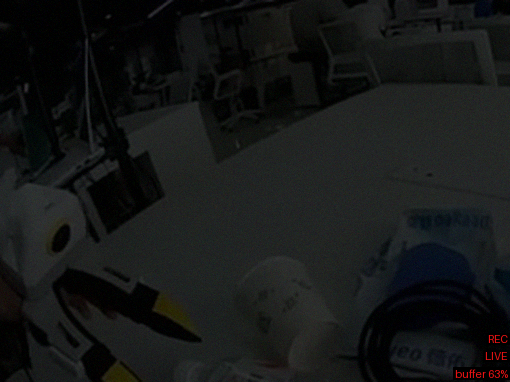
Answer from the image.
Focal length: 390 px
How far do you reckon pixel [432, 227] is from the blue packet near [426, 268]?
7.4 centimeters
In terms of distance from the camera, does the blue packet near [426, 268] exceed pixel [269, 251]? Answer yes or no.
No
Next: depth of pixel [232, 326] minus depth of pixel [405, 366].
15.8 centimeters
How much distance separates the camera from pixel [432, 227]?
40.4 centimeters
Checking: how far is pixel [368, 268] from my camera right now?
39.7 centimeters
